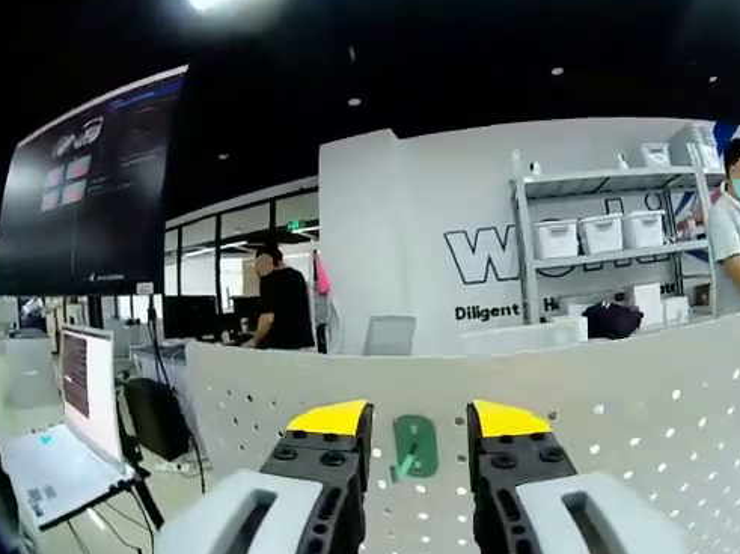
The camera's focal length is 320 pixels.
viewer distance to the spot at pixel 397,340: 1.9 m
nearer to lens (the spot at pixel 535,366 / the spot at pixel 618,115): The spot at pixel 535,366
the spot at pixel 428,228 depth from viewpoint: 2.7 m
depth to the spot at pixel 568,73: 1.7 m
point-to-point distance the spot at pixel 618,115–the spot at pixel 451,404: 3.3 m
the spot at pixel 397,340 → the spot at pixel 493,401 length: 1.7 m
